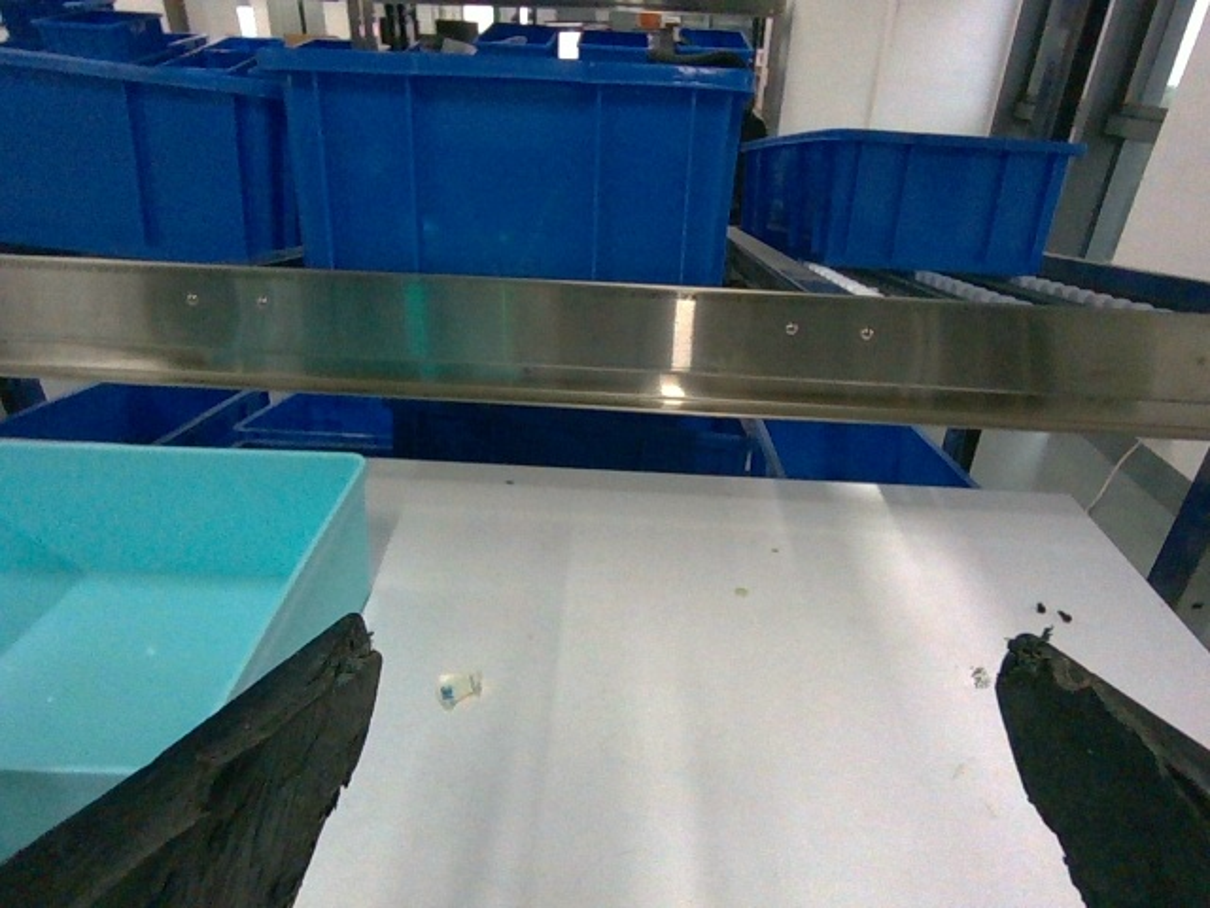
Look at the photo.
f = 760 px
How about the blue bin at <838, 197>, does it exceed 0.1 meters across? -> Yes.
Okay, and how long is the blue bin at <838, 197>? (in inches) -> 17.7 inches.
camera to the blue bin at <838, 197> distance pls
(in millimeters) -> 1004 millimeters.
